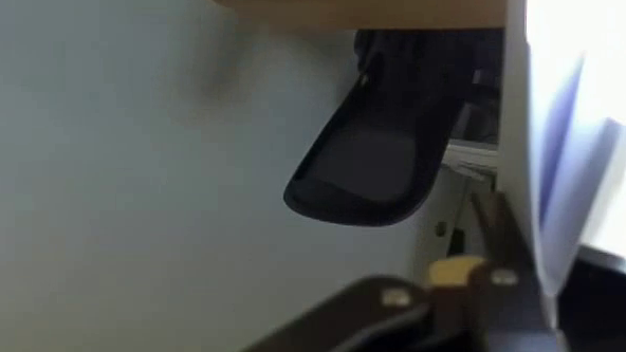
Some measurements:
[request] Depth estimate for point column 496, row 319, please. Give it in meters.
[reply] 0.11
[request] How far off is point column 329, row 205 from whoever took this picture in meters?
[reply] 1.52
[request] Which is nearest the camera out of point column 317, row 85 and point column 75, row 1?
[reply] point column 75, row 1
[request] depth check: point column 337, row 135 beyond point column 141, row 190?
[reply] No.
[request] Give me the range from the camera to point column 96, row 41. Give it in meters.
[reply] 2.13
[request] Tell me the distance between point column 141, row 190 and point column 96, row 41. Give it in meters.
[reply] 0.42
